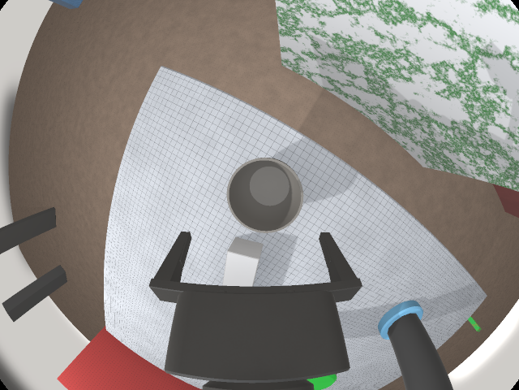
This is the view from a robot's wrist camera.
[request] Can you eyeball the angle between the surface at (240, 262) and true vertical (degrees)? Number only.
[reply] 90
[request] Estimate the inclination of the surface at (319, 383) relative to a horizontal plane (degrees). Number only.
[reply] 0
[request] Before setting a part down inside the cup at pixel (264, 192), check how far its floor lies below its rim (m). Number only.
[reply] 0.050
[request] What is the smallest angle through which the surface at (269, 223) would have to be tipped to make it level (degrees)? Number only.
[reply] 85
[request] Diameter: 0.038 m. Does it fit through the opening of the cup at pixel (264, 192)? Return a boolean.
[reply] True
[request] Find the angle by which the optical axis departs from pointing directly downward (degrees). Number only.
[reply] 15
